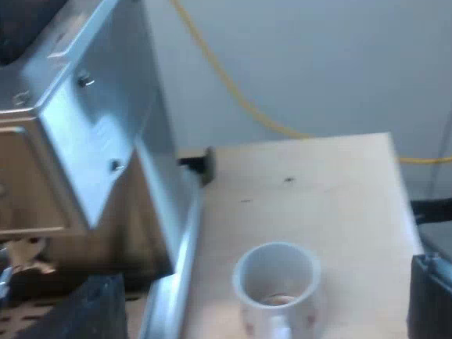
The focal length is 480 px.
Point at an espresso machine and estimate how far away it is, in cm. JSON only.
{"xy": [99, 199], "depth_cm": 35.6}
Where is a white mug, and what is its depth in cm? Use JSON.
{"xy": [277, 286], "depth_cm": 51.8}
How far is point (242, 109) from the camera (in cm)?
132.9
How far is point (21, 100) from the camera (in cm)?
29.0
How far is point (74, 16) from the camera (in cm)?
38.5
